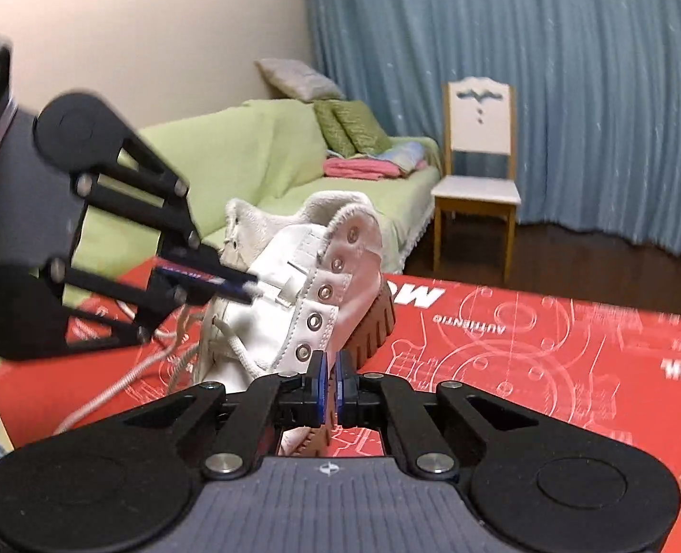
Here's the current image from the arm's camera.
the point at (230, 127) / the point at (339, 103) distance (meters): 0.8
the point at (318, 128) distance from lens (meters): 1.9
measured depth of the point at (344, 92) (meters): 2.3
